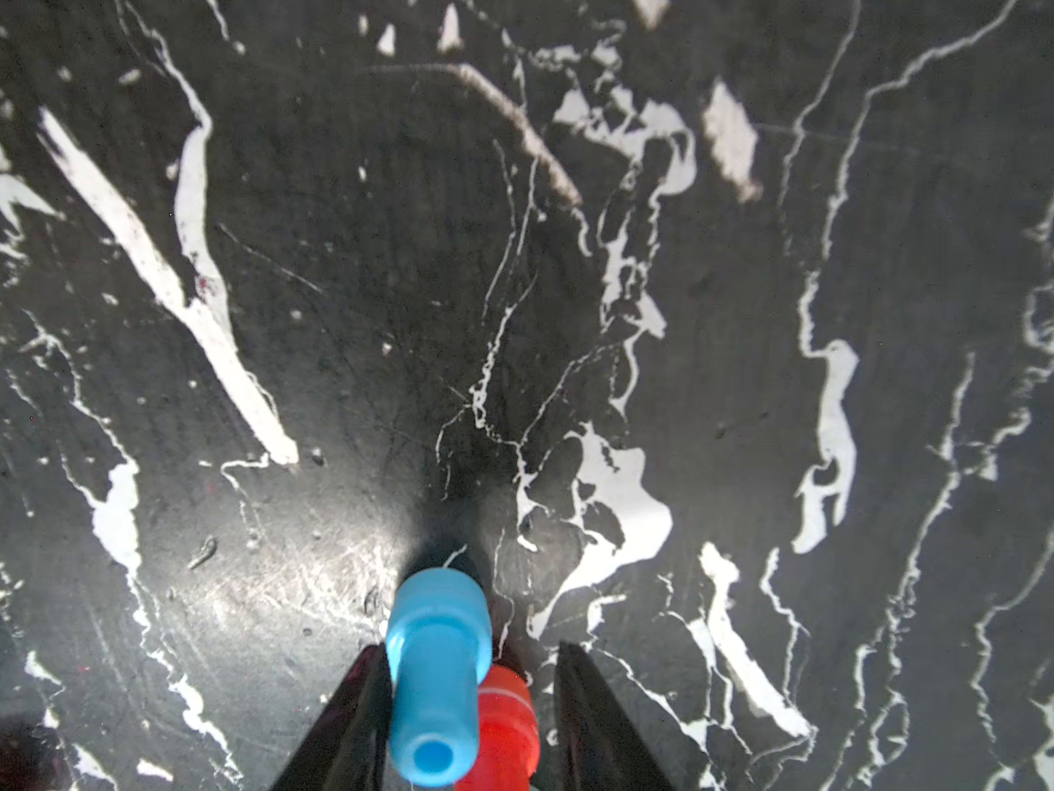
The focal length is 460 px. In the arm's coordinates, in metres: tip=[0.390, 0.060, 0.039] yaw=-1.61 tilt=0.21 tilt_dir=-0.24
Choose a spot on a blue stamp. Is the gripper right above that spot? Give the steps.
Blue stamp: at (439, 673)
Spot straight below the gripper: (479, 669)
Gap right in the image ≈ -0.009 m
Gap up in the image ≈ 0.001 m
Image right, in the arm's axes = (cos(yaw), sin(yaw)) = (cos(-1.61), sin(-1.61)) = (-0.039, -0.999)
Image up, in the arm's axes = (-sin(yaw), cos(yaw)) = (0.999, -0.039)
Move = gap right · image right + gap up · image up = -0.009 · (-0.039, -0.999) + 0.001 · (0.999, -0.039) = (0.001, 0.009) m
Target = tip + move = (0.390, 0.060) + (0.001, 0.009) = (0.391, 0.069) m
Length of the move = √(0.001² + 0.009²) = 0.009 m
Lined up (within 0.02 m)? 0.009 < 0.02, so yes
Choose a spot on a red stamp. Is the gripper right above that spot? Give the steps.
Red stamp: at (503, 730)
Spot straight below the gripper: (479, 669)
Gap right in the image ≈ 0.006 m
Gap up in the image ≈ -0.028 m
Image right, in the arm's axes = (cos(yaw), sin(yaw)) = (cos(-1.61), sin(-1.61)) = (-0.039, -0.999)
Image up, in the arm's axes = (-sin(yaw), cos(yaw)) = (0.999, -0.039)
Move = gap right · image right + gap up · image up = 0.006 · (-0.039, -0.999) + (-0.028) · (0.999, -0.039) = (-0.028, -0.005) m
Target = tip + move = (0.390, 0.060) + (-0.028, -0.005) = (0.362, 0.055) m
Length of the move = √((-0.028)² + (-0.005)²) = 0.028 m
Lined up (within 0.02 m)? 0.028 ≥ 0.02, so no
